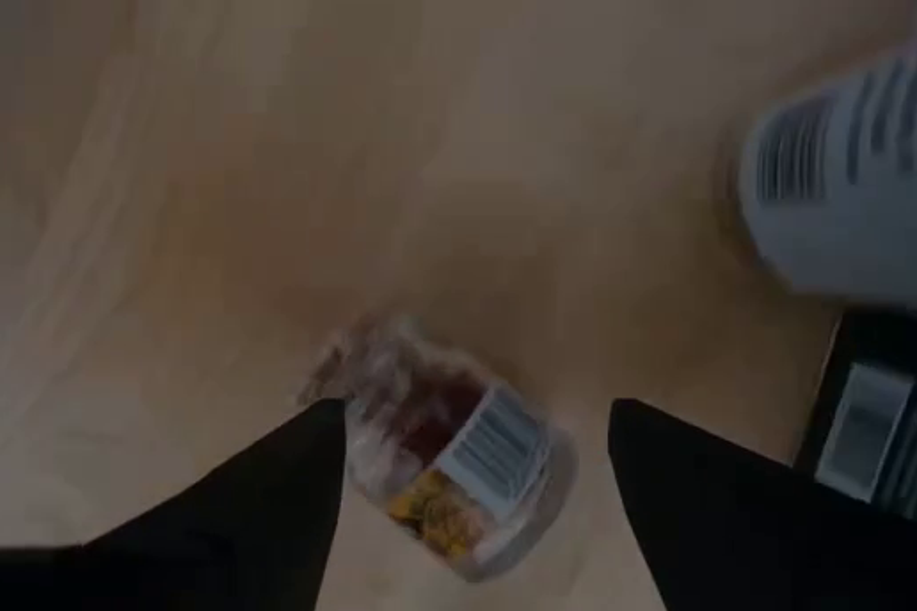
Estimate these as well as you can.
Measure the sideways offset of the dark tin @ column 905, row 427 from the jaws. Measure in cm. A rough figure will do. Return JSON. Positive means left. -> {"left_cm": -9}
Estimate how far the barcode @ column 797, row 157 sits to the left or right of the gripper tips. Measure in cm. A rough figure will do. Return JSON. Use signs: + is left. -> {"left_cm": -6}
In its own camera frame, must the tool tip rise or drop to point straight at the barcode @ column 797, row 157? Return JSON. -> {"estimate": "up"}
what depth is the barcode @ column 797, row 157 at
Measure in cm. A rough figure will do. Return JSON. -> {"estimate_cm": 11}
At what distance from the camera does the dark tin @ column 905, row 427 appear, in cm? A rough figure will do. Return JSON. -> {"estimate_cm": 11}
